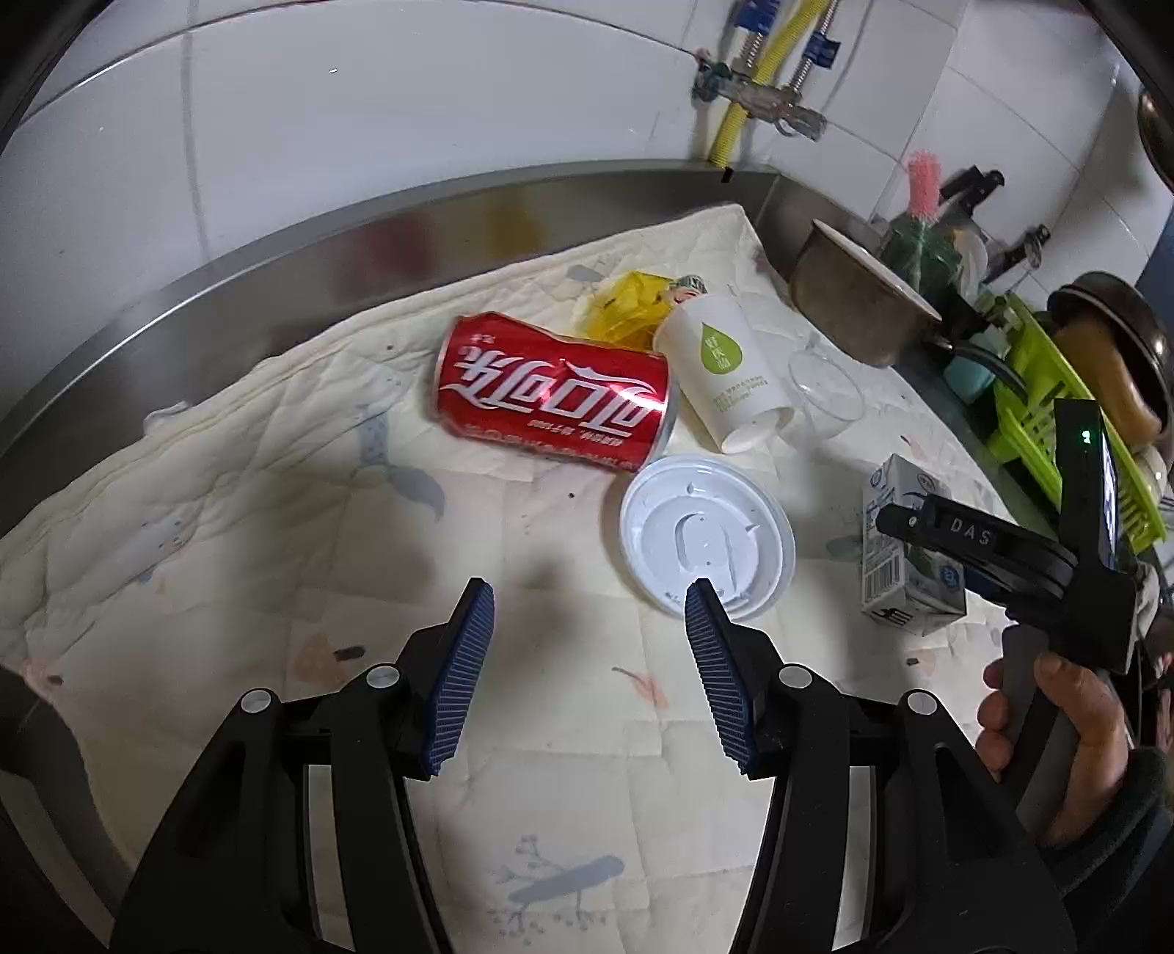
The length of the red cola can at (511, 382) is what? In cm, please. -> 11.1
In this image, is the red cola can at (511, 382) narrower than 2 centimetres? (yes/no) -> no
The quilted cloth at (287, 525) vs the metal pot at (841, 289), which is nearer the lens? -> quilted cloth
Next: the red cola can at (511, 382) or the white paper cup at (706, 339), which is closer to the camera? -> red cola can
